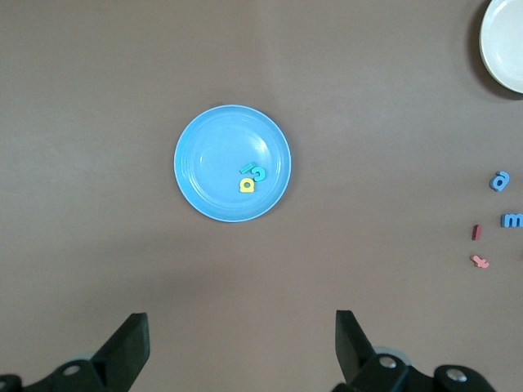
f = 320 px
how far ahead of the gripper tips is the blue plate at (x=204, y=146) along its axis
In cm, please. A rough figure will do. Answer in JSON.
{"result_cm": 39}
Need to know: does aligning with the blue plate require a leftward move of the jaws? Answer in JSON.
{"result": true}
